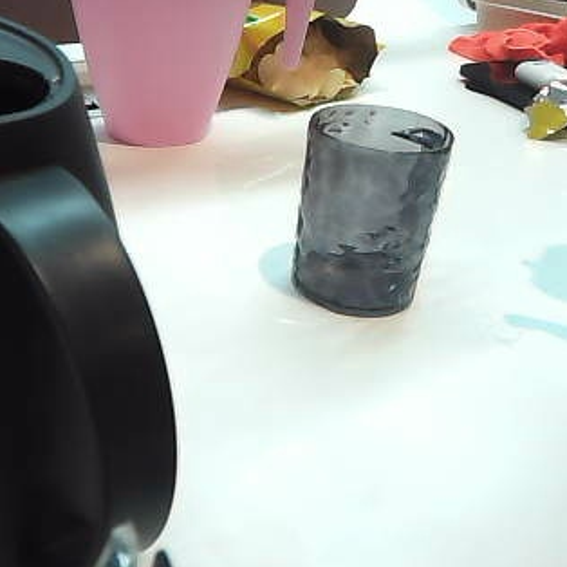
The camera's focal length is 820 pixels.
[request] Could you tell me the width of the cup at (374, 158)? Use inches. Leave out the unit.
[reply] 2.8
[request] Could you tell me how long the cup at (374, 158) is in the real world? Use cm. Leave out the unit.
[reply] 11.6
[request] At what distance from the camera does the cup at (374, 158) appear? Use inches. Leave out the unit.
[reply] 16.2
